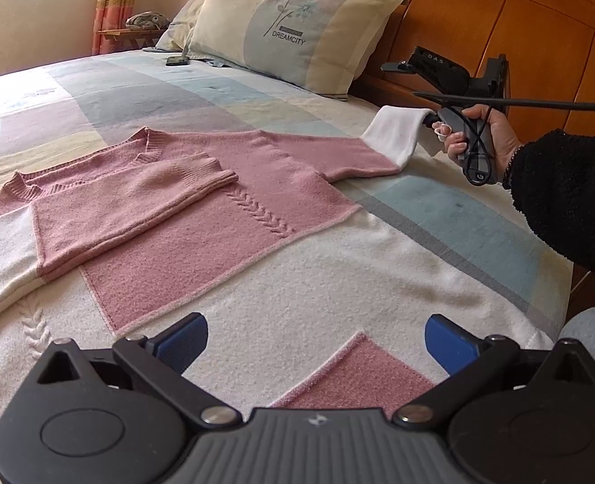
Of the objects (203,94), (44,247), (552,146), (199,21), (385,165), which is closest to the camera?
(44,247)

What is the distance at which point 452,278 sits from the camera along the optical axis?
29.3cm

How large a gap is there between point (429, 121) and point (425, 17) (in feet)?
1.581

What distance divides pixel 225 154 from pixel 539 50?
2.440ft

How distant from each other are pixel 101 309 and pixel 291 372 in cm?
13.6

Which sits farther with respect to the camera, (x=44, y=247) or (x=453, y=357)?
(x=44, y=247)

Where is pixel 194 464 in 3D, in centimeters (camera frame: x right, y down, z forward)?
(-1.8, 3.7, 4.5)

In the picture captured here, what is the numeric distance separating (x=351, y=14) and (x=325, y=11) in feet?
0.224

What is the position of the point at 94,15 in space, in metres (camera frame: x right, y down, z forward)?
(-1.334, -1.436, 1.481)

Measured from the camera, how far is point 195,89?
653 millimetres

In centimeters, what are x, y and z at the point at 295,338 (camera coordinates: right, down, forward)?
(-0.2, 6.4, 21.7)

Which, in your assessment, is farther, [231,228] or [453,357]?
[231,228]

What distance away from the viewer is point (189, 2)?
3.915 feet

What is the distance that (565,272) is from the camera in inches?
14.25

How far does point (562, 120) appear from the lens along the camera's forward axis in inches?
21.27

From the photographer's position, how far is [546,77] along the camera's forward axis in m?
0.540

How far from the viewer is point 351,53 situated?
2.410ft

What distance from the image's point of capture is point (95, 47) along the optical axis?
158.3cm

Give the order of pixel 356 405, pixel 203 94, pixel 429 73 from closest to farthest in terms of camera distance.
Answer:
1. pixel 356 405
2. pixel 429 73
3. pixel 203 94

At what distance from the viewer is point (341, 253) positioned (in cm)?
29.2

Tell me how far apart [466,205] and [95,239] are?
46.2cm

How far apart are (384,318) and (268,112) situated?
0.474m

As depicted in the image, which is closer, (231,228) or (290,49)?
(231,228)
